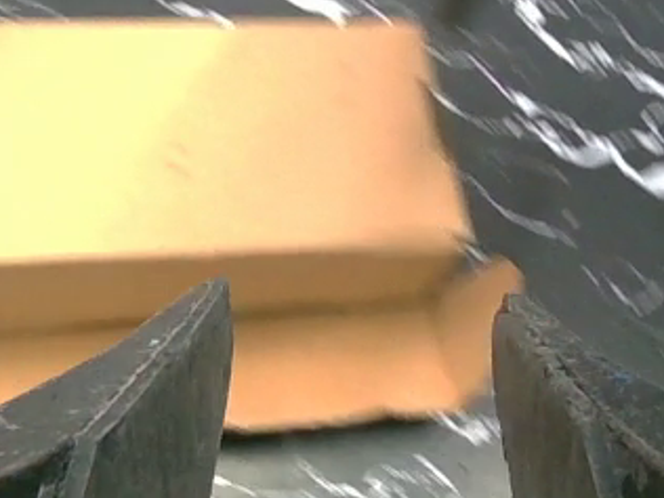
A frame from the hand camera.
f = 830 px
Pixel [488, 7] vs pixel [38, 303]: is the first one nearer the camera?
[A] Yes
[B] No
B

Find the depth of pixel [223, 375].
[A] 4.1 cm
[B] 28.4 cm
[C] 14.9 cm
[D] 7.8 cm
C

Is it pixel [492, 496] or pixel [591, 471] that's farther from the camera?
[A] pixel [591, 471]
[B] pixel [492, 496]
B

